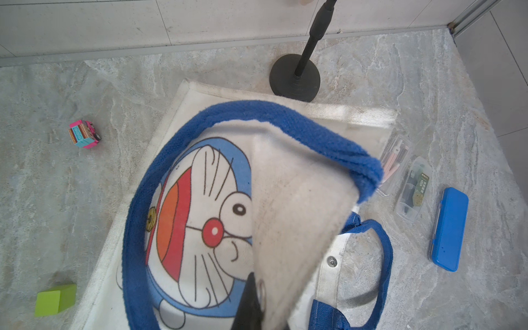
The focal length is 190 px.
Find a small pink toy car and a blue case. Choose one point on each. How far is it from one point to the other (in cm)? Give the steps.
Small pink toy car: at (84, 134), depth: about 30.5 cm
Blue case: at (450, 228), depth: about 37.0 cm
Offset in the image plane: about 69.4 cm
Depth offset = 37.0 - 30.5 = 6.5 cm
Distance = sqrt(offset in the image plane^2 + depth offset^2) = sqrt(69.4^2 + 6.5^2) = 69.7 cm
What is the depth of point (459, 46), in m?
0.51
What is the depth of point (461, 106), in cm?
45.7
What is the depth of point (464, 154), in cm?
42.9
